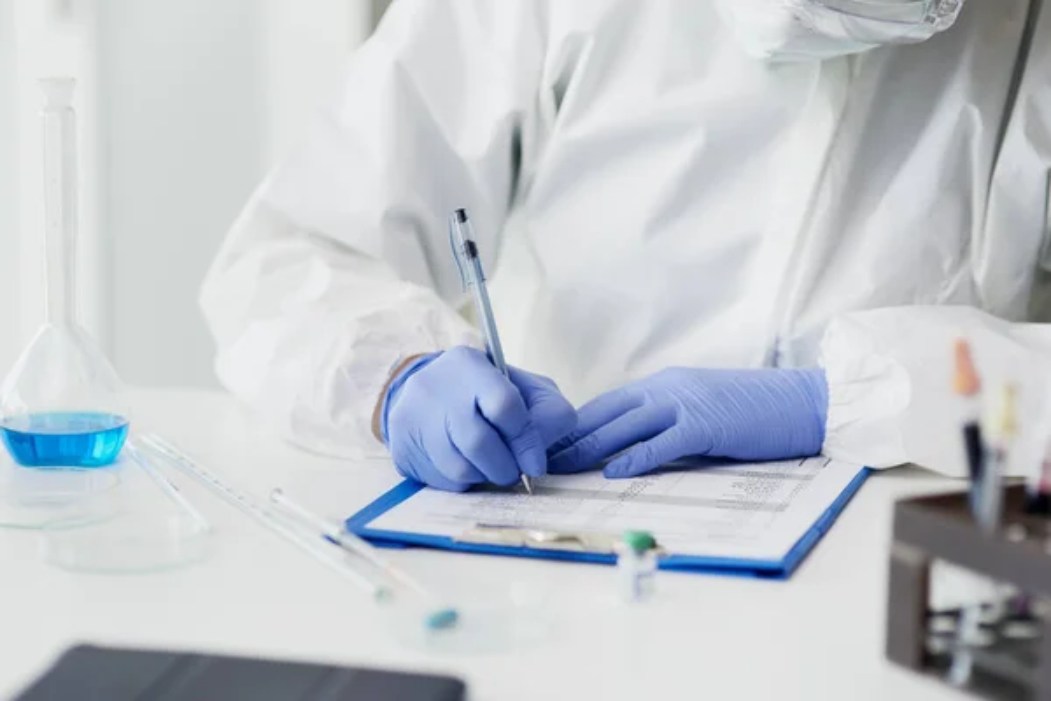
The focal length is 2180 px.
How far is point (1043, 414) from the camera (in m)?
1.146
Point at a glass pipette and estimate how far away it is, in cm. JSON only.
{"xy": [263, 516], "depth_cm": 107.0}
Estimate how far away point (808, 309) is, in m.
1.292
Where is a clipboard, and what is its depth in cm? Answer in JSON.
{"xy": [587, 542], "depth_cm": 101.2}
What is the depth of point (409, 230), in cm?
137.6
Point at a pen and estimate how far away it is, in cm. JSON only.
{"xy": [477, 290], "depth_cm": 114.3}
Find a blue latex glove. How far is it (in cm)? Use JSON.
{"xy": [699, 421], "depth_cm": 115.8}
